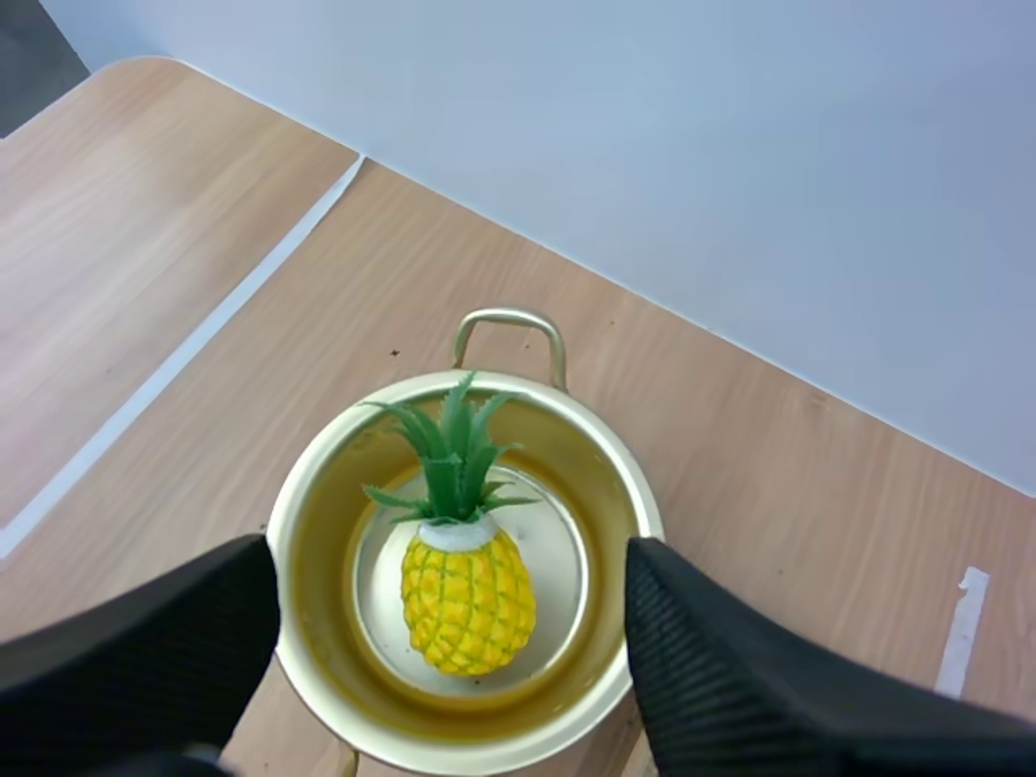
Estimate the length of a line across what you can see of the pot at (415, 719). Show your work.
Physical size ~ 16.3 cm
Opposite edges: (301, 698), (625, 447)
Apparent size = sqrt((625 - 301)**2 + (698 - 447)**2) = 410 px
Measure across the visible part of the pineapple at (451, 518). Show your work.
Physical size ~ 10.8 cm
Opposite edges: (436, 424), (478, 673)
Apparent size = sqrt((478 - 436)**2 + (673 - 424)**2) = 253 px
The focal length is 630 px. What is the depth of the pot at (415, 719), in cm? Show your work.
Depth = focal length * physical size / apparent size = 630 * 16.3 / 410 = 25.0 cm
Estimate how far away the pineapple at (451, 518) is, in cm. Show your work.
Depth = focal length * physical size / apparent size = 630 * 10.8 / 253 = 26.9 cm
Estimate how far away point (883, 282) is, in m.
0.293
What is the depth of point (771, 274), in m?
0.327
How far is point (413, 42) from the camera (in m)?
0.329
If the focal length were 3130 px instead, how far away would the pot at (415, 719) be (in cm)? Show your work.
Depth = focal length * physical size / apparent size = 3130 * 16.3 / 410 = 124.4 cm
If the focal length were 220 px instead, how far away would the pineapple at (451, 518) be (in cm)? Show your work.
Depth = focal length * physical size / apparent size = 220 * 10.8 / 253 = 9.4 cm
